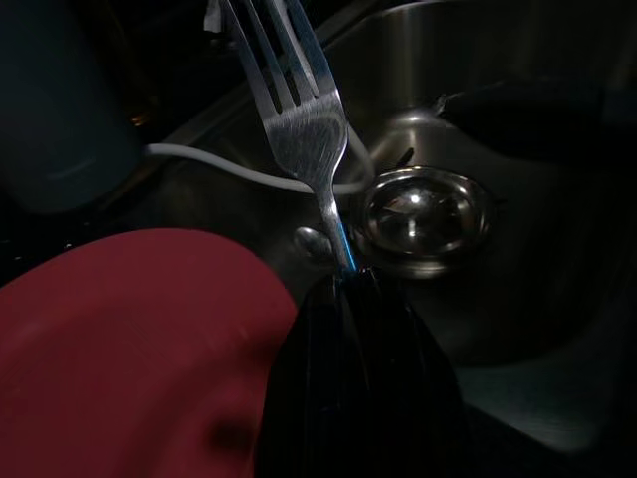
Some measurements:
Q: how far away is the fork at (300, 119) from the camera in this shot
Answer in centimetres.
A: 11.6 centimetres
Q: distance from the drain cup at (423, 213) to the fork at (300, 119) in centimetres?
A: 39.7 centimetres
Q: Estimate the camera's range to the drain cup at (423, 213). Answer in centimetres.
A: 49.1 centimetres
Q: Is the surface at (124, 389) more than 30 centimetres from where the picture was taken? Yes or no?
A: No
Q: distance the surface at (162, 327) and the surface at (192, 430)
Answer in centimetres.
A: 5.9 centimetres
